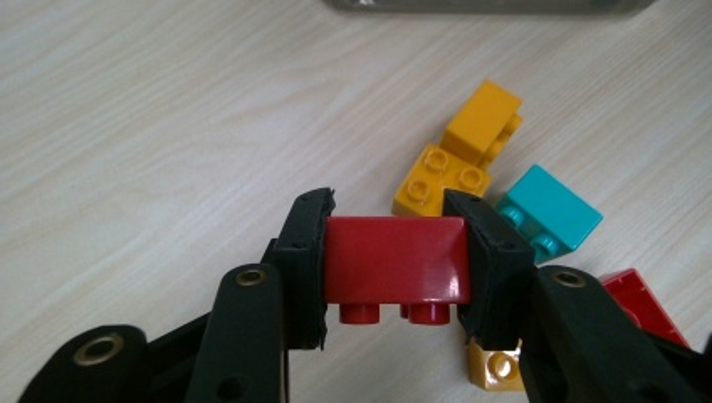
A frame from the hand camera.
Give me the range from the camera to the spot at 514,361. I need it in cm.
13.2
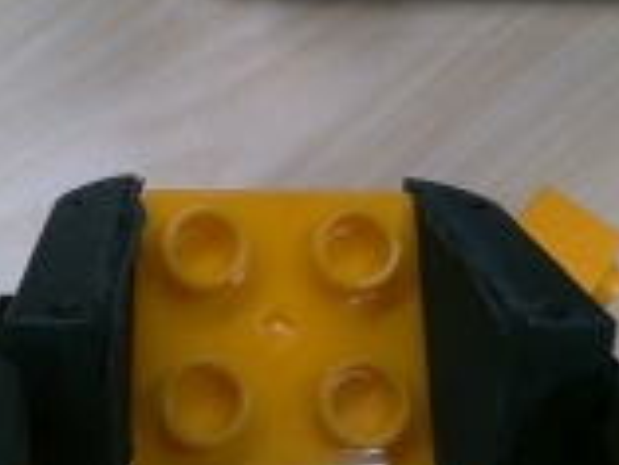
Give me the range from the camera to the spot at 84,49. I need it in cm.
22.2
